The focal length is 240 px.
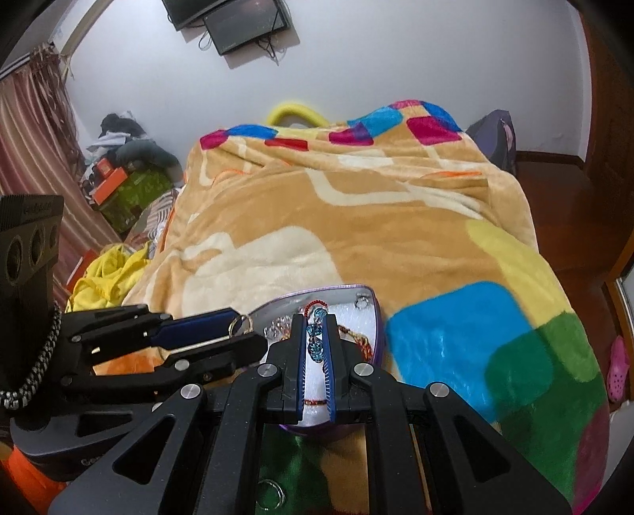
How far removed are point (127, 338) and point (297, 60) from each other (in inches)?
53.50

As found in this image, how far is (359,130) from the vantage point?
0.57 meters

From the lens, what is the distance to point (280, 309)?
171 millimetres

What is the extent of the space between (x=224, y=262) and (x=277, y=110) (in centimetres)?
122.1

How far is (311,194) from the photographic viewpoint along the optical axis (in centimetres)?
27.7

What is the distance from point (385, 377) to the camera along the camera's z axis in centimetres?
7.4

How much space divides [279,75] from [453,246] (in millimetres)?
1307

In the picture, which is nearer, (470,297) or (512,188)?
(470,297)

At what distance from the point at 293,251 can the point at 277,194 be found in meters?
0.09

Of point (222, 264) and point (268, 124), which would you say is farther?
point (268, 124)

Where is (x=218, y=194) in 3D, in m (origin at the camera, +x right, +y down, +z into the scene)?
(-0.136, -0.102, 0.345)

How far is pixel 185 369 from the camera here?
88mm

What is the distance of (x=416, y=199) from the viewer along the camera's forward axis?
0.823 feet

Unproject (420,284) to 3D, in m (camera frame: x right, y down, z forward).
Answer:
(0.085, 0.017, 0.173)

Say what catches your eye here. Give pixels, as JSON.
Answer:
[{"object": "loose ring", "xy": [274, 493]}]

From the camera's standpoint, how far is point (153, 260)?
363mm

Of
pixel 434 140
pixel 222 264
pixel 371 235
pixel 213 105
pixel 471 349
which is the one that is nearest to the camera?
pixel 471 349

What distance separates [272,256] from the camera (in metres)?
0.25
